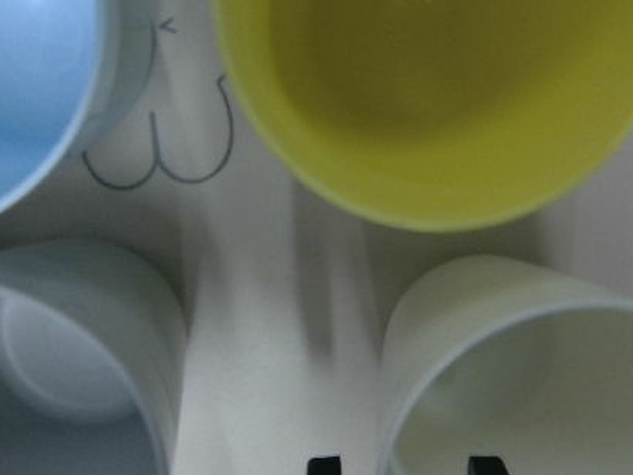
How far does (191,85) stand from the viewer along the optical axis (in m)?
0.20

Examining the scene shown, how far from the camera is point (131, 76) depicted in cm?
17.0

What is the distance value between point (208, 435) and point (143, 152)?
86 millimetres

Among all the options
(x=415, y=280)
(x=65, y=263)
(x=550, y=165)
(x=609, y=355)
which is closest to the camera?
(x=550, y=165)

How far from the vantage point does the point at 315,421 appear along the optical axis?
0.22 m

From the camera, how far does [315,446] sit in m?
0.22

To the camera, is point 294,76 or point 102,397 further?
point 102,397

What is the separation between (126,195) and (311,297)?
59 millimetres

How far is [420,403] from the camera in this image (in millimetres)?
213

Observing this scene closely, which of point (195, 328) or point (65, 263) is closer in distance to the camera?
point (65, 263)

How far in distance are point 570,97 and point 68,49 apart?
0.426 feet

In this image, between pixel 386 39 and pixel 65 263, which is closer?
pixel 65 263

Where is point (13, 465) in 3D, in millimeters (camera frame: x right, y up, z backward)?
(-78, -59, -187)

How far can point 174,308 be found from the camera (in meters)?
0.20

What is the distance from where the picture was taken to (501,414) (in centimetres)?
21.3

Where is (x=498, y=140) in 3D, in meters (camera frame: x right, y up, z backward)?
(0.040, 0.021, -0.154)

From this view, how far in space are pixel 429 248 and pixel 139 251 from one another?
83mm

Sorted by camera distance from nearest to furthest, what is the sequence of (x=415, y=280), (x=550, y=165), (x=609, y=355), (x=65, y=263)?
(x=550, y=165), (x=65, y=263), (x=609, y=355), (x=415, y=280)

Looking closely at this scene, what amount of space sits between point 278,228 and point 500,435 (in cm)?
9.0

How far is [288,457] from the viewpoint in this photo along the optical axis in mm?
219

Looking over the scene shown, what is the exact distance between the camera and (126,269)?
0.598 feet

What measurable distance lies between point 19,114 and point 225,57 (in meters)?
0.10

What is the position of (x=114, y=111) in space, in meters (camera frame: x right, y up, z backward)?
(-0.046, 0.028, -0.164)
